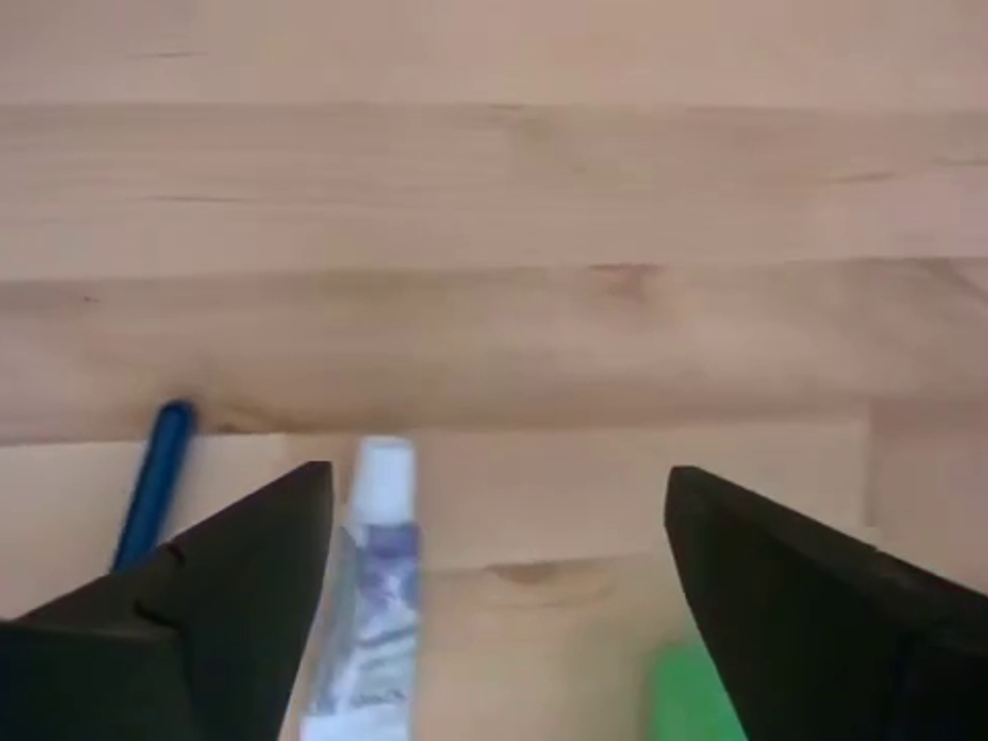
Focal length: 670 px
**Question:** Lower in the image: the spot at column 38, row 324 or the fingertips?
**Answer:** The fingertips.

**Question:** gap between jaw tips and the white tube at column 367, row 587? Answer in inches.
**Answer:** ~3.4 in.

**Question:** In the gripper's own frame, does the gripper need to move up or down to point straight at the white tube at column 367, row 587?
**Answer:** Down.

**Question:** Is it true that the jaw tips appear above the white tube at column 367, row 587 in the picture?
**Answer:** Yes.

